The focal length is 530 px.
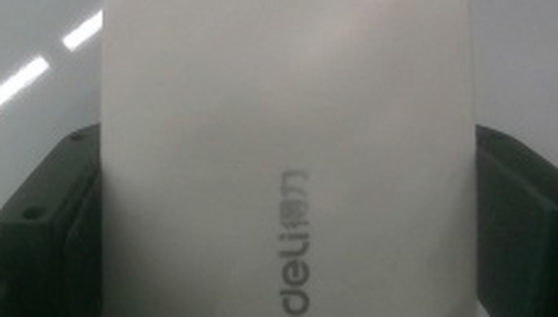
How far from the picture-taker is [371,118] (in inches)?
3.50

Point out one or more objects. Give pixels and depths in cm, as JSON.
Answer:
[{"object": "white eraser", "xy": [288, 135], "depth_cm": 8.7}]

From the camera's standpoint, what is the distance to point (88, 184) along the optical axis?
0.261ft

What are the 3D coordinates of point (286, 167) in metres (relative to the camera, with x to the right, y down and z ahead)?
(0.001, 0.001, 0.087)

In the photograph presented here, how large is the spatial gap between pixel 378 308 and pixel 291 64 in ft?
0.14

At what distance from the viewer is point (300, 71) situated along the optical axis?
3.44 inches

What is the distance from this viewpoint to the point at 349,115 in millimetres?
88

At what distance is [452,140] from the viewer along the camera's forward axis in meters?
0.09

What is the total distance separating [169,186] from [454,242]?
4.8 centimetres

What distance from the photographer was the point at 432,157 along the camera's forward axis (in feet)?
0.30

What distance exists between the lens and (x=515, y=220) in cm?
8.2

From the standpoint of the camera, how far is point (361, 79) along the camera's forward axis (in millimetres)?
89

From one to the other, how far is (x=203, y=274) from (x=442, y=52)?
0.05 meters

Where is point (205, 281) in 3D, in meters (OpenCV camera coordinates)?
(-0.012, 0.020, 0.086)
